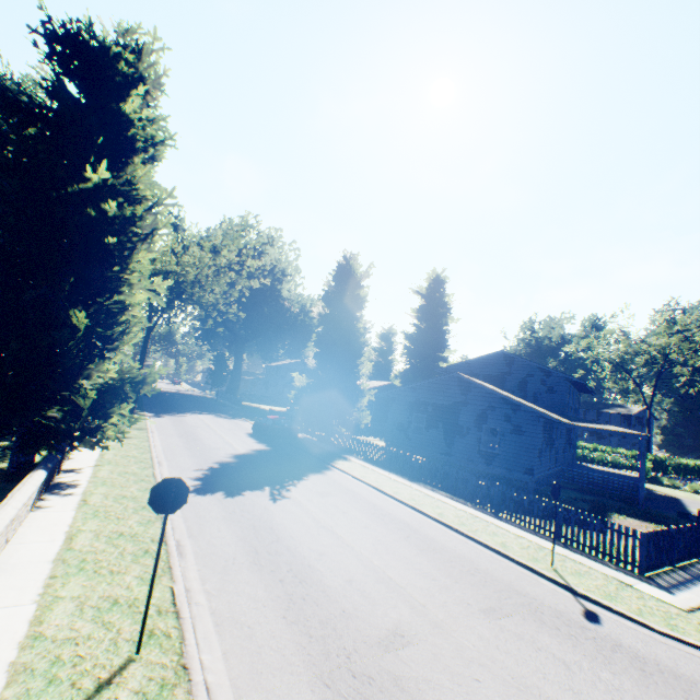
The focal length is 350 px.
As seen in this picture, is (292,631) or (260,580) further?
(260,580)

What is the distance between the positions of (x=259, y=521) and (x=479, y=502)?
9.96m

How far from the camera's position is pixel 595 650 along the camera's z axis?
655cm

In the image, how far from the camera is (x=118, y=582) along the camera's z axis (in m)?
6.24

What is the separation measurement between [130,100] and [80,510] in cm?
1308

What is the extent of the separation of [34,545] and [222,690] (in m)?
5.32

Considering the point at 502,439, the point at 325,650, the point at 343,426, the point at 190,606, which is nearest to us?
the point at 325,650

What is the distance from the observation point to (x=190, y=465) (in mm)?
15227

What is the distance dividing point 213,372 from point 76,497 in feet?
153

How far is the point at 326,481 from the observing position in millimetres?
15961

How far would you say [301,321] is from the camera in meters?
58.2

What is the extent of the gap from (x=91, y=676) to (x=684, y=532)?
17.1 meters

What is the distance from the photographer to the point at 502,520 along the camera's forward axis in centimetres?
1381

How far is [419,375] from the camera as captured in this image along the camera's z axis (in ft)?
175

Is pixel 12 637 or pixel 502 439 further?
pixel 502 439

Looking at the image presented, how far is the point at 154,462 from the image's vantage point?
14461mm

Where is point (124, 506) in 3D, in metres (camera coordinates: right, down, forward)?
(-6.15, 4.27, 9.52)

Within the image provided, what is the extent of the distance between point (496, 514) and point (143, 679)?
13479 mm

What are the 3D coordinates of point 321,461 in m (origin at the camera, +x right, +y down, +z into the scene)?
(-1.71, 6.55, 20.64)

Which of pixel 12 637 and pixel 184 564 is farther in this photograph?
pixel 184 564

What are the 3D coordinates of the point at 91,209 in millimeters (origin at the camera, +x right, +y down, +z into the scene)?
(-7668, -4166, 10375)

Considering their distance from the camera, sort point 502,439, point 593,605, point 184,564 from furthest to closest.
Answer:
point 502,439, point 593,605, point 184,564

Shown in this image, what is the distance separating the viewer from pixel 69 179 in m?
10.7
